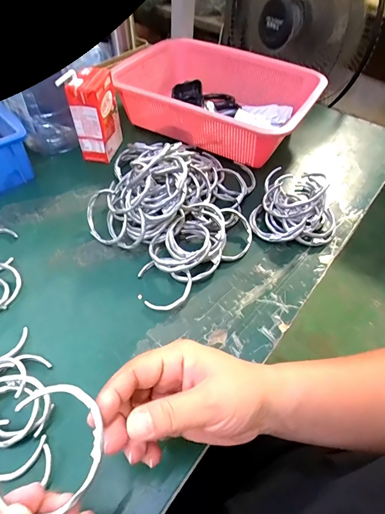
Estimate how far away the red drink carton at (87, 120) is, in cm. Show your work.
Opposite edges: (84, 68), (107, 163)
Physical size ~ 13.8 cm
Apparent size = sqrt((107 - 84)**2 + (163 - 68)**2) = 98 px
Focal length ~ 330 px
Depth = focal length * physical size / apparent size = 330 * 13.8 / 98 = 46.5 cm
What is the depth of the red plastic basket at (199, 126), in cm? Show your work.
Opposite edges: (112, 68), (298, 125)
Physical size ~ 31.2 cm
Apparent size = sqrt((298 - 112)**2 + (125 - 68)**2) = 195 px
Depth = focal length * physical size / apparent size = 330 * 31.2 / 195 = 52.8 cm
